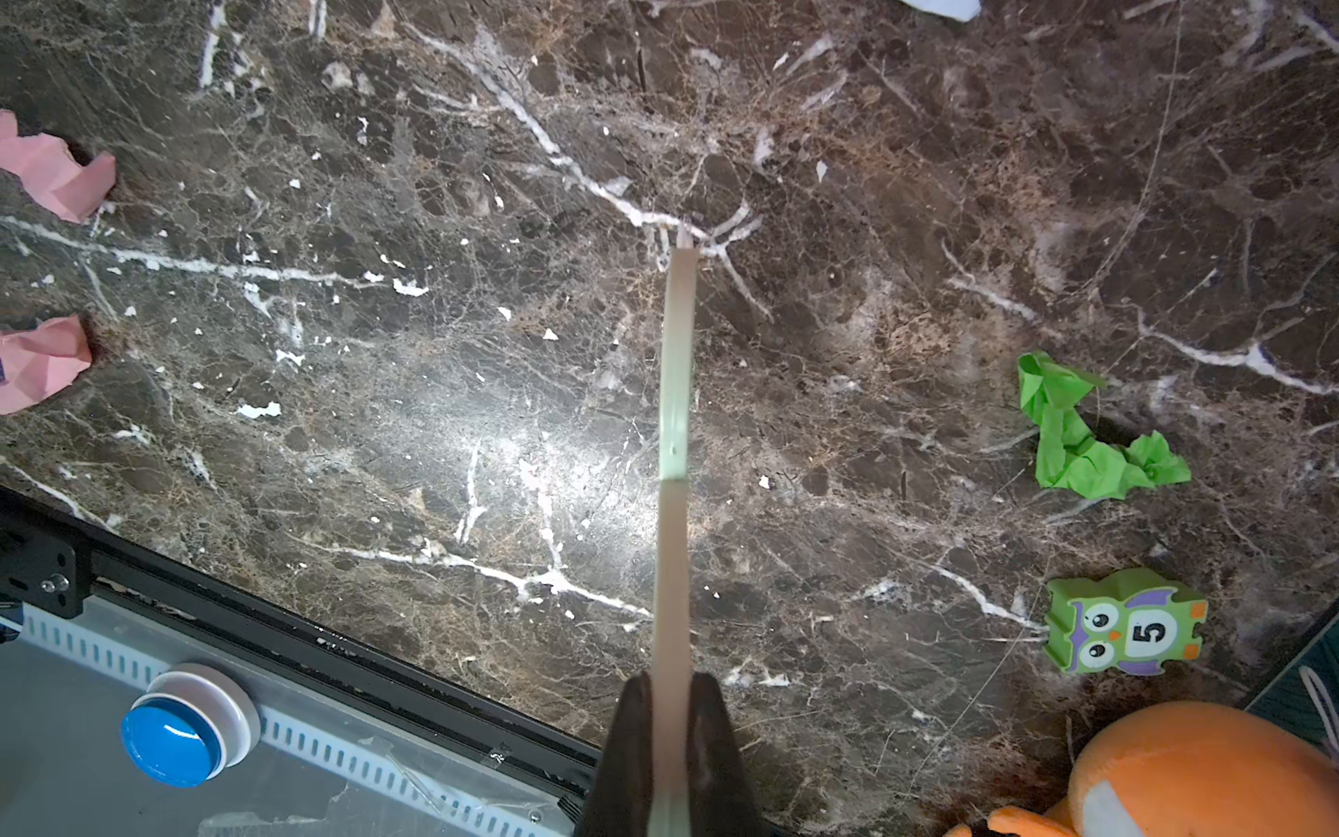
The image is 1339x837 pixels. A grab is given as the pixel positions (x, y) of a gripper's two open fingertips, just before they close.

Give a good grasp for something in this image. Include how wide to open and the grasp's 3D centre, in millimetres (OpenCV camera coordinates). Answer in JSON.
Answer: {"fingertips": [[1011, 490], [1098, 402]], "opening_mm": 58, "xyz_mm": [209, 6, 252]}

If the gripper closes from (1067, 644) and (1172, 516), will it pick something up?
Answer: No

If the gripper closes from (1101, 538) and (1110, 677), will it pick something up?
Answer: No

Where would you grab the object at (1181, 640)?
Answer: [[1031, 652], [1190, 578]]

